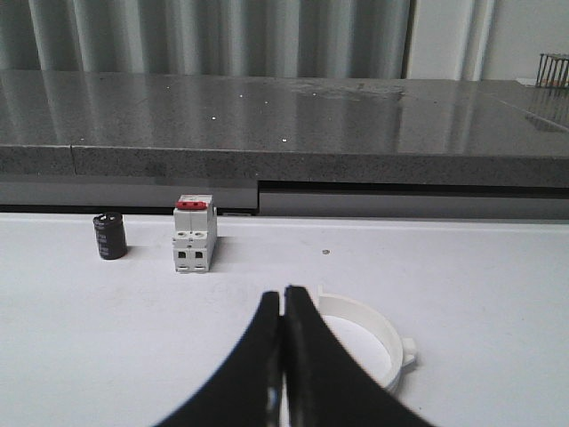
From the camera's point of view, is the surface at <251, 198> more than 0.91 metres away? no
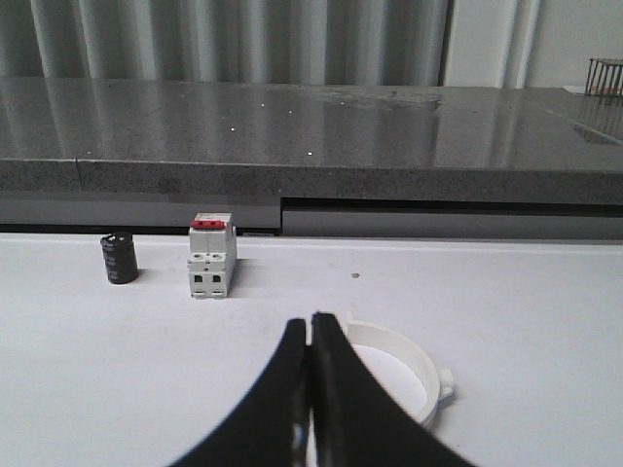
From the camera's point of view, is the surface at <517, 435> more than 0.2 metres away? yes
